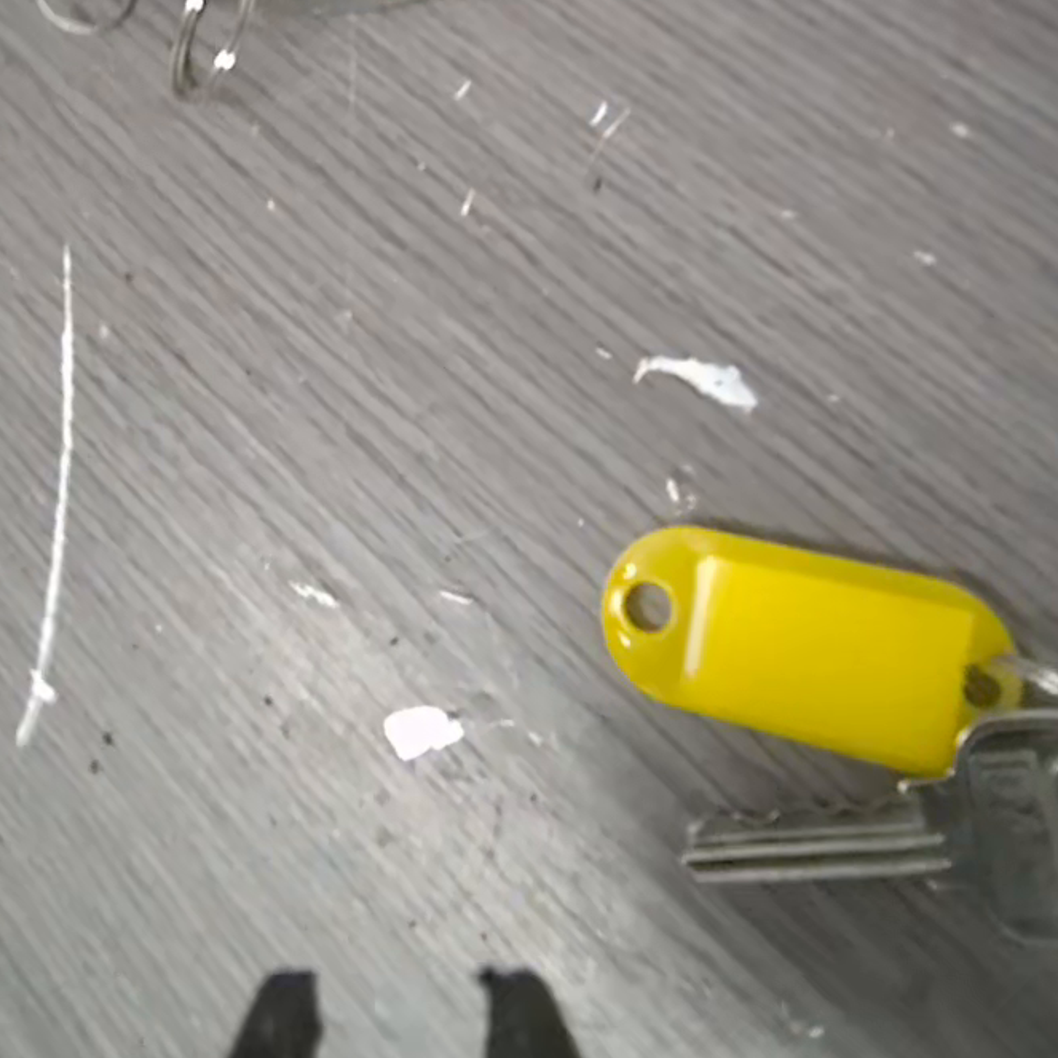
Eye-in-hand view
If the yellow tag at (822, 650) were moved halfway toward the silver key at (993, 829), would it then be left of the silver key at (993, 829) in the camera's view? yes
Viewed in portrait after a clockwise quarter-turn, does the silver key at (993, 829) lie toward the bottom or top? bottom
